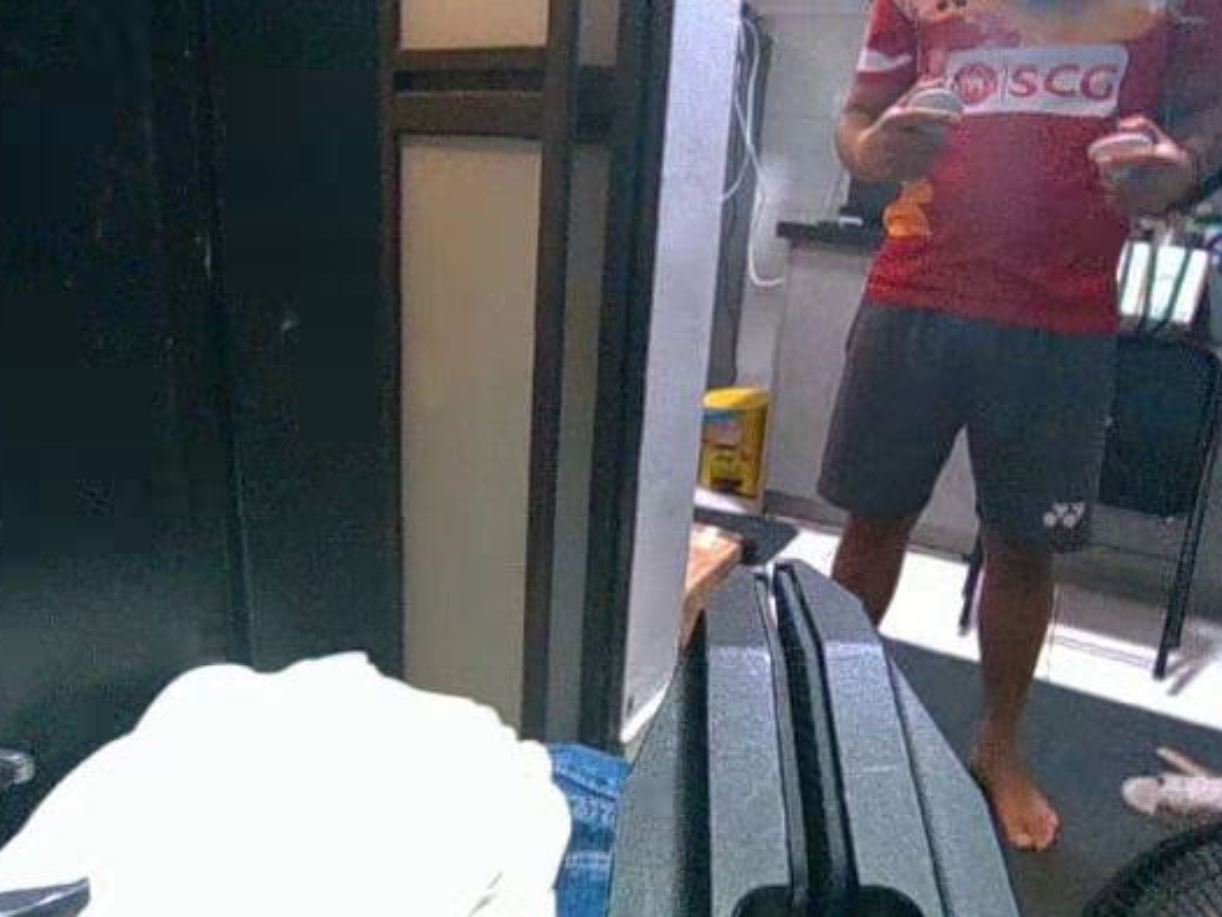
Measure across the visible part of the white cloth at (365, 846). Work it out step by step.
Physical size: about 18.4 cm
Edges: (8, 846), (566, 846)
Apparent size = 566 - 8 = 558 px
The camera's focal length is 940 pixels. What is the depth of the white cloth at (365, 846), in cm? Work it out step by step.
Depth = focal length * physical size / apparent size = 940 * 18.4 / 558 = 31.0 cm
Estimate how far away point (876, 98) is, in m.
1.226
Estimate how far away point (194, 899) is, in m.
0.284
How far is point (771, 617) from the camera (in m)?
0.095
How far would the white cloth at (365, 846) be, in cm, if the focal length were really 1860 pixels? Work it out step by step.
Depth = focal length * physical size / apparent size = 1860 * 18.4 / 558 = 61.3 cm
